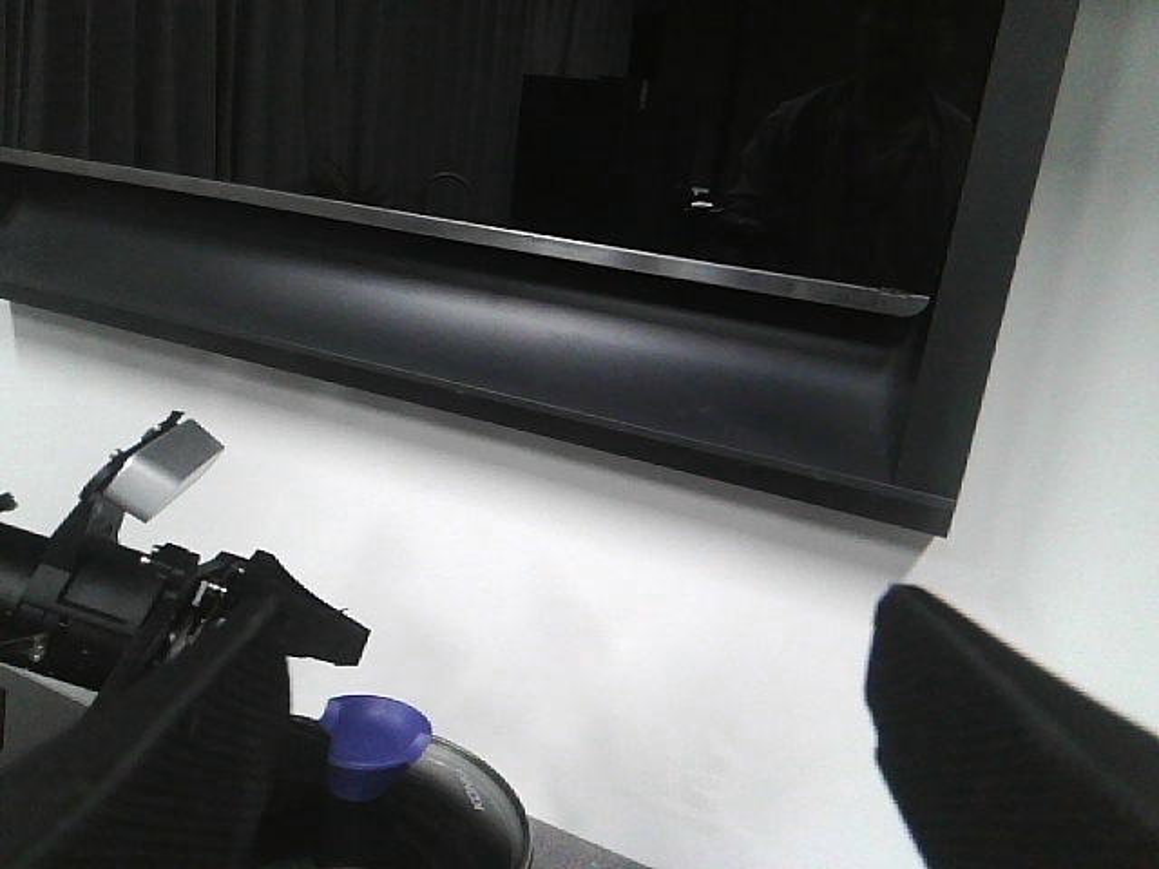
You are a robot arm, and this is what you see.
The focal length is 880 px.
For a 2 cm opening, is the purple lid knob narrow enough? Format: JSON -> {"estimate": false}
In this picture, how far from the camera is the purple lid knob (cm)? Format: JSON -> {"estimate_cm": 42.7}
